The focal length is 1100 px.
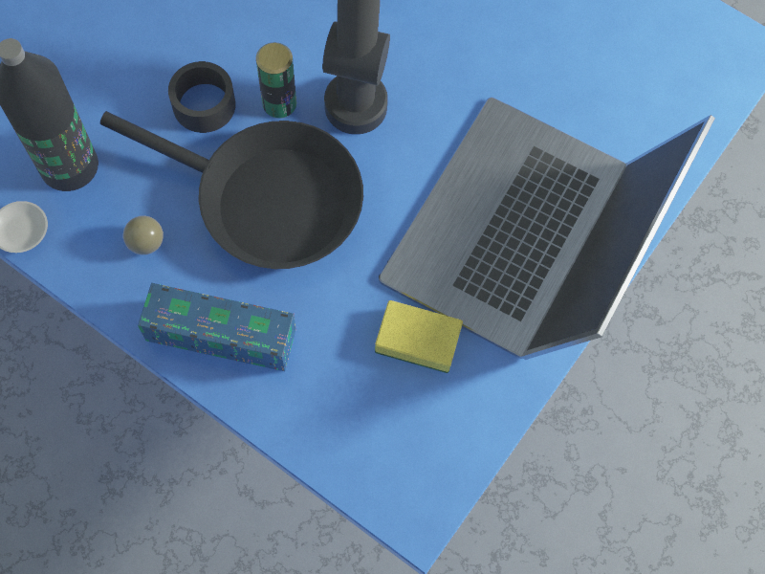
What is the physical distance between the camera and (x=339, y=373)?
5.091 ft

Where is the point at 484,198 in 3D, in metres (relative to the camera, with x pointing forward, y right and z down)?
(1.644, 0.152, -0.132)

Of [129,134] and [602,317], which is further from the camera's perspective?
[129,134]

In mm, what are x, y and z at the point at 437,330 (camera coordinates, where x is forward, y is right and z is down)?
(1541, 77, 61)

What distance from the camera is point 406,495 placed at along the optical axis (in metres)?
1.492

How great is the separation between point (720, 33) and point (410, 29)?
19.69 inches

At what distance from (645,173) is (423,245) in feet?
1.093

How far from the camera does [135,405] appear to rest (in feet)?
7.179

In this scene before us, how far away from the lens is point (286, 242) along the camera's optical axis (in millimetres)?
1618

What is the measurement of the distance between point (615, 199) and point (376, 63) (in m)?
0.402

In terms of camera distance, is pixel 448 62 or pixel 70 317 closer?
pixel 448 62

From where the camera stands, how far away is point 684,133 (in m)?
1.517

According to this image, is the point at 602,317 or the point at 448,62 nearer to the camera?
the point at 602,317

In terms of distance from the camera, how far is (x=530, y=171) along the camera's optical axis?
166.1 cm

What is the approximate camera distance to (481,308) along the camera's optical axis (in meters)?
1.580

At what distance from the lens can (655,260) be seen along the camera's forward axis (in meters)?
2.332

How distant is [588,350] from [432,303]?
2.516 ft
